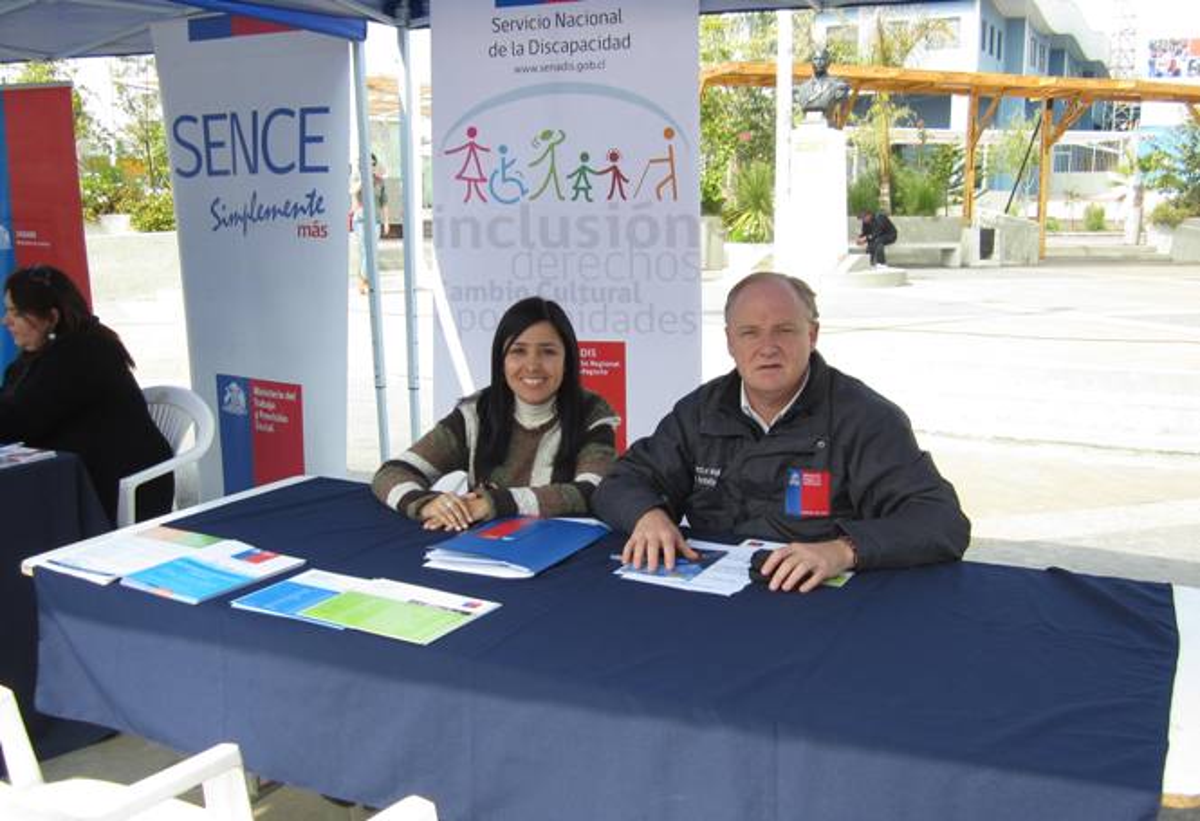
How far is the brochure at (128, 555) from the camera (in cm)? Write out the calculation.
Opposite edges: (33, 566), (222, 540)
True size ~ 39.8 cm
Size in pixels = sqrt((222 - 33)**2 + (566 - 540)**2) = 191 px
Focal length ~ 1070 px
Distance from the camera = focal length * true size / size in pixels = 1070 * 39.8 / 191 = 223.0 cm
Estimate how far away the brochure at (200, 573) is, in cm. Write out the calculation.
Opposite edges: (120, 583), (304, 561)
True size ~ 36.2 cm
Size in pixels = sqrt((304 - 120)**2 + (583 - 561)**2) = 185 px
Distance from the camera = focal length * true size / size in pixels = 1070 * 36.2 / 185 = 209.4 cm
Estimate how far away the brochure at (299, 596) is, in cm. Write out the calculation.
Opposite edges: (230, 602), (343, 626)
True size ~ 21.2 cm
Size in pixels = sqrt((343 - 230)**2 + (626 - 602)**2) = 116 px
Distance from the camera = focal length * true size / size in pixels = 1070 * 21.2 / 116 = 195.6 cm
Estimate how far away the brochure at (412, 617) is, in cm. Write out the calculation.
Opposite edges: (302, 615), (498, 604)
True size ~ 34.4 cm
Size in pixels = sqrt((498 - 302)**2 + (615 - 604)**2) = 196 px
Distance from the camera = focal length * true size / size in pixels = 1070 * 34.4 / 196 = 187.8 cm
